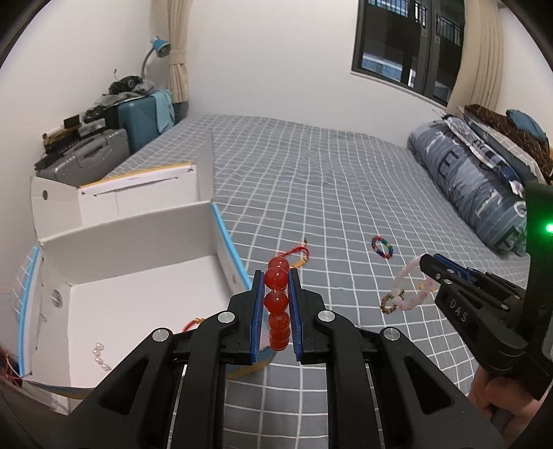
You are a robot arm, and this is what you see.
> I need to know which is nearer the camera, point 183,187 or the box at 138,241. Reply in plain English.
In this photo, of point 183,187 and the box at 138,241, the one closer to the camera is the box at 138,241.
